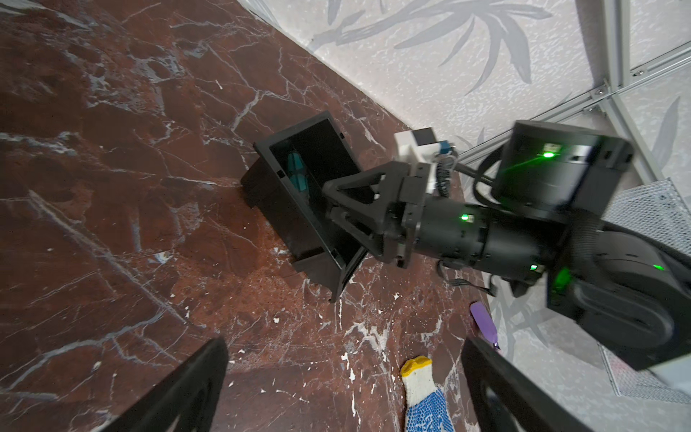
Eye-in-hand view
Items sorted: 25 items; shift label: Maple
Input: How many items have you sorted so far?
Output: I have sorted 25 items so far.
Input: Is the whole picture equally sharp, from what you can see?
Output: No, the nearest dark parts at the edges are blurry.
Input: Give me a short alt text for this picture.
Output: A black robot arm reaches over an open black bin on a reddish-brown marbled surface.
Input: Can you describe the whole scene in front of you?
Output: A dark robot arm with small green lights reaches over a black open-topped bin on a reddish-brown marbled surface with pale veins. A purple item and a yellow, white and blue item lie towards the lower right. Beyond the surface there is a pale area with a grey leaf pattern and some metal framing.
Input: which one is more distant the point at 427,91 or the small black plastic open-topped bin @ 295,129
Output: The point at 427,91
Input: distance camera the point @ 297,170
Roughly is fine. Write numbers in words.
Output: Thirty-two centimetres
